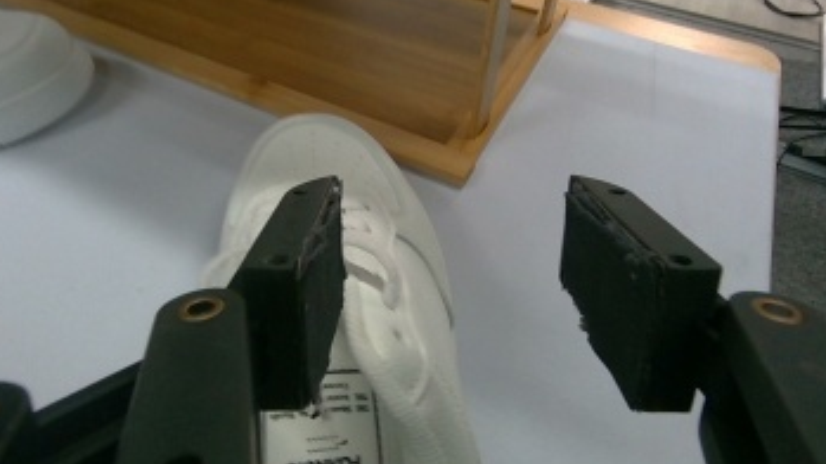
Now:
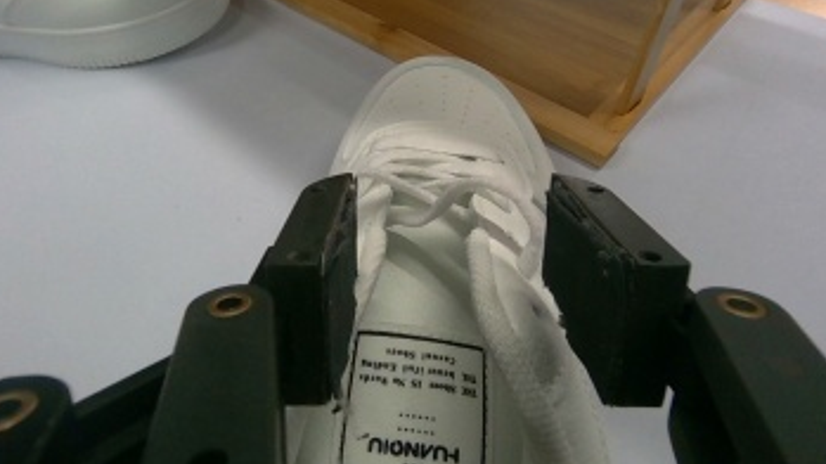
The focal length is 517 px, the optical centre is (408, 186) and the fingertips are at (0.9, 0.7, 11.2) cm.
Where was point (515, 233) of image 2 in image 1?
[380, 271]
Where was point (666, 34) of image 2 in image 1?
[499, 61]
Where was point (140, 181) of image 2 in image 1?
[26, 269]
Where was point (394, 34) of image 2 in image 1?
[264, 87]
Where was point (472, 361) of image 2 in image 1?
[360, 382]
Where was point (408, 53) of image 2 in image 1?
[280, 105]
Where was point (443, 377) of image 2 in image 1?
[339, 401]
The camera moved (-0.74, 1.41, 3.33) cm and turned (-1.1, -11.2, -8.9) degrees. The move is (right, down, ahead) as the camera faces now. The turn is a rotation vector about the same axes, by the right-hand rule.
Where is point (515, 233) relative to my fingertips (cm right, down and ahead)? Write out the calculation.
In image 1: (380, 271)
Lens distortion: small
Without the rotation = (380, 271) rotated by (1.1, 11.2, 8.9) degrees = (469, 264)
Parallax in x = 469 - 515 = -46 px
Pixels from centre = 469 - 408 = 61 px
Depth = (focal length * move right - pixels from centre * move ahead) / parallax = (517 * (-0.74) - 61 * 3.33) / (-46) = (-382.58 - 203.13) / (-46) = -585.71 / (-46) = 12.7 cm
Right of the camera = (x - centre x) * depth / focal length = (515 - 408) * 12.7 / 517 = 2.6 cm
Down from the camera = (y - centre y) * depth / focal length = (233 - 186) * 12.7 / 517 = 1.2 cm
Offset = (right, down, depth) - fingertips = (2.6, 1.2, 12.7) - (0.9, 0.7, 11.2) = (1.7, 0.5, 1.5) cm
Between the fingers? maybe
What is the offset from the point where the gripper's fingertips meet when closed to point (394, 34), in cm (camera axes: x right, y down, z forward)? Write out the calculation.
In image 1: (264, 87)
Lens distortion: small
Without the rotation = (264, 87) rotated by (1.1, 11.2, 8.9) degrees = (385, 67)
Parallax in y = 67 - 34 = 33 px
Pixels from centre = 67 - 186 = -119 px
Depth = (focal length * move down - pixels from centre * move ahead) / parallax = (517 * 1.41 - (-119) * 3.33) / 33 = (728.97 - (-396.27)) / 33 = 1125.24 / 33 = 34.1 cm
Right of the camera = (x - centre x) * depth / focal length = (394 - 408) * 34.1 / 517 = -0.9 cm
Down from the camera = (y - centre y) * depth / focal length = (34 - 186) * 34.1 / 517 = -10.0 cm
Offset = (right, down, depth) - fingertips = (-0.9, -10.0, 34.1) - (0.9, 0.7, 11.2) = (-1.8, -10.7, 22.9) cm
Between the fingers? no
